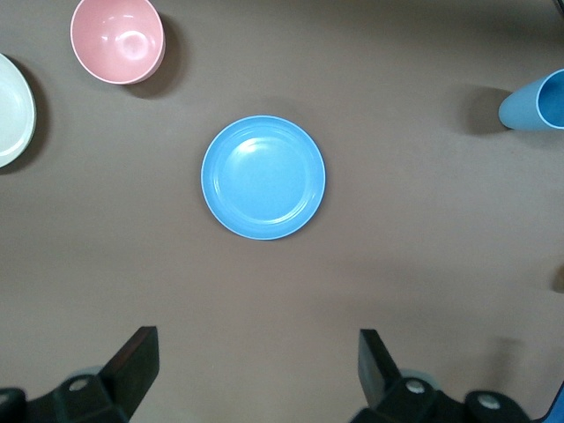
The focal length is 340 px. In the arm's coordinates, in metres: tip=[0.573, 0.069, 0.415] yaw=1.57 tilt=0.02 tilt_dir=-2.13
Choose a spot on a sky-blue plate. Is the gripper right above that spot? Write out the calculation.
Sky-blue plate: at (263, 177)
Where the gripper would land: (280, 223)
Offset right in the image ≈ -0.025 m
Offset up in the image ≈ 0.076 m
Image right, in the arm's axes = (cos(yaw), sin(yaw)) = (cos(1.57), sin(1.57)) = (0.001, 1.000)
Image up, in the arm's axes = (-sin(yaw), cos(yaw)) = (-1.000, 0.001)
Move = offset right × image right + offset up × image up = -0.025 × (0.001, 1.000) + 0.076 × (-1.000, 0.001) = (-0.076, -0.025) m
New position = tip + move = (0.573, 0.069) + (-0.076, -0.025) = (0.497, 0.044) m
Distance to move = √((-0.076)² + (-0.025)²) = 0.080 m
Lined up (within 0.02 m)? 0.080 ≥ 0.02, so no
